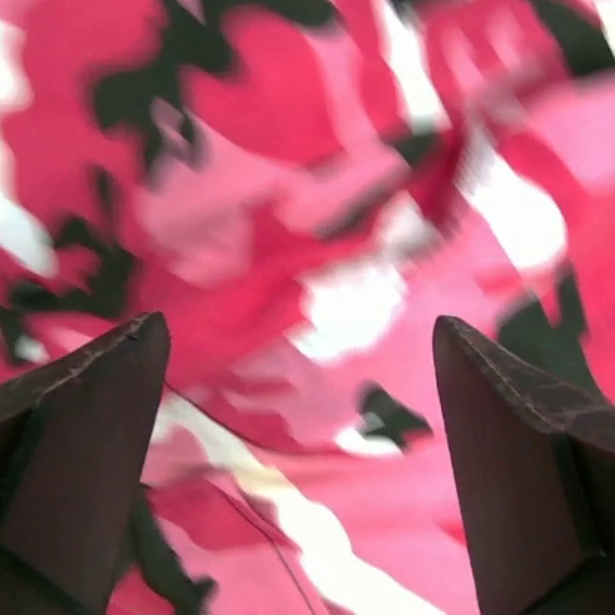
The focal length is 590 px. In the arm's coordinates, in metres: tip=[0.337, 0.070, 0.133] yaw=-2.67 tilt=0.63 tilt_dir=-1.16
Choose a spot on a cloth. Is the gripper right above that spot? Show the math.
Cloth: at (305, 131)
Spot straight below the gripper: (298, 240)
Offset right in the image ≈ 0.003 m
Offset up in the image ≈ 0.046 m
Image right, in the arm's axes = (cos(yaw), sin(yaw)) = (cos(-2.67), sin(-2.67)) = (-0.891, -0.454)
Image up, in the arm's axes = (-sin(yaw), cos(yaw)) = (0.454, -0.891)
Move = offset right × image right + offset up × image up = 0.003 × (-0.891, -0.454) + 0.046 × (0.454, -0.891) = (0.018, -0.042) m
New position = tip + move = (0.337, 0.070) + (0.018, -0.042) = (0.355, 0.028) m
Distance to move = √(0.018² + (-0.042)²) = 0.046 m
Lined up (within 0.02 m)? 0.046 ≥ 0.02, so no
